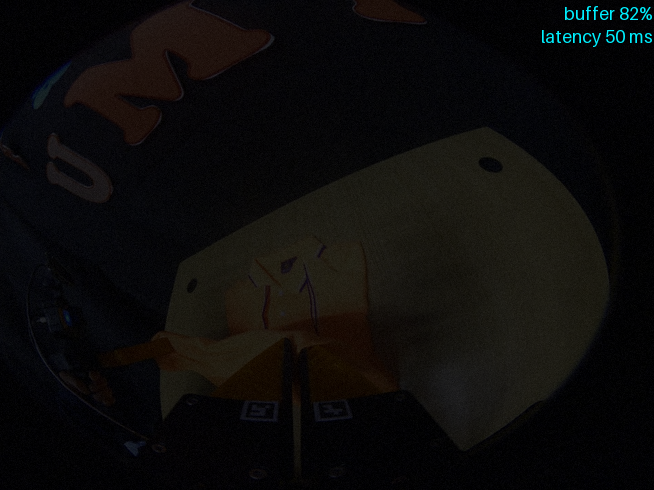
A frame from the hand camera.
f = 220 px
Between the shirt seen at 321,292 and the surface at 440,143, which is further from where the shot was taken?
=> The surface at 440,143 is further.
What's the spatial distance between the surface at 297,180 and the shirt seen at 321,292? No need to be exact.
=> roughly 29 centimeters
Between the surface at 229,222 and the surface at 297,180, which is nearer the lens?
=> Pretty sure it's the surface at 297,180.
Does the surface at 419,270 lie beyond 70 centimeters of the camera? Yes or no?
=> no
